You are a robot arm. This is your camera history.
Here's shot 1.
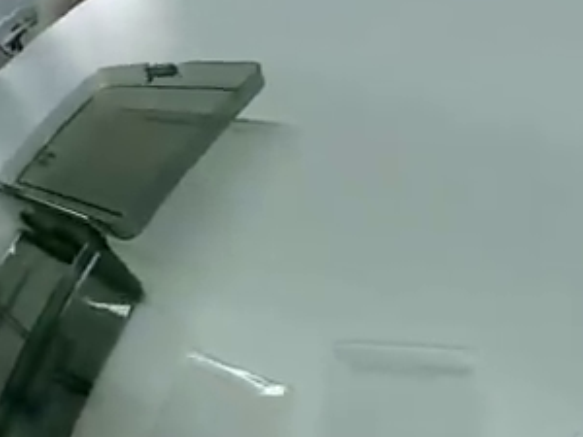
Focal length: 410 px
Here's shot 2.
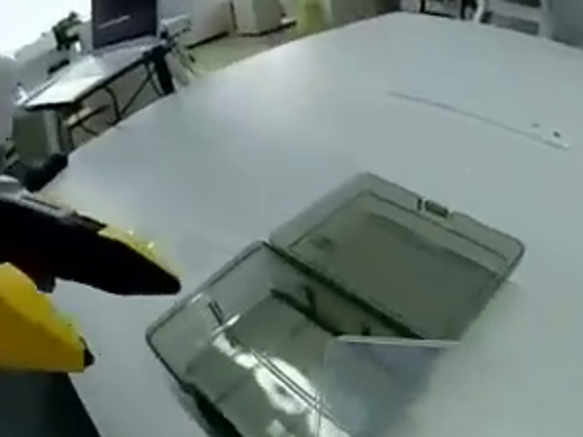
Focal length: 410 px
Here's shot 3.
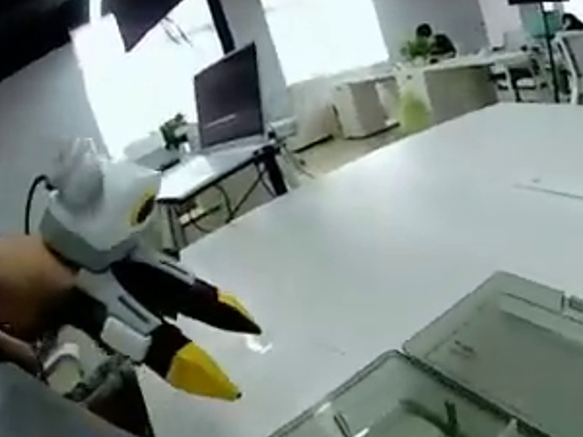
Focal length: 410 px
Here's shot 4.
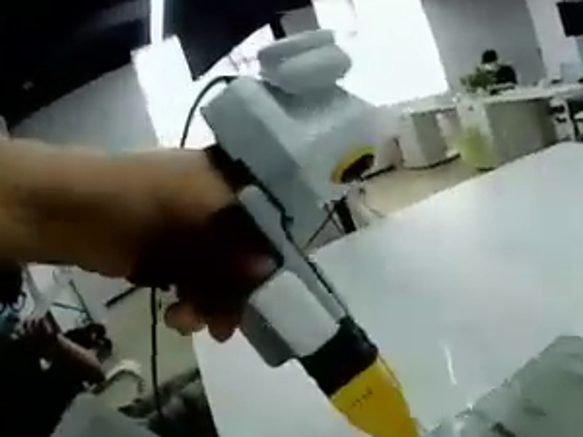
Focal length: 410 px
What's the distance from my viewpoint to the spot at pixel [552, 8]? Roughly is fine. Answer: 424cm
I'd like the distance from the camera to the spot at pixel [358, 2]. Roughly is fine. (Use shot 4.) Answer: 458cm
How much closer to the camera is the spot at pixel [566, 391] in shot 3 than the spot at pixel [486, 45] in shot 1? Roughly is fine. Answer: 7cm
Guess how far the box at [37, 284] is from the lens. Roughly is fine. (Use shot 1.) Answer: 21cm
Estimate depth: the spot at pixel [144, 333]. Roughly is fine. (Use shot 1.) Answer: 17cm
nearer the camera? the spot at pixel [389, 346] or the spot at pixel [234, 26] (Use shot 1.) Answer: the spot at pixel [389, 346]
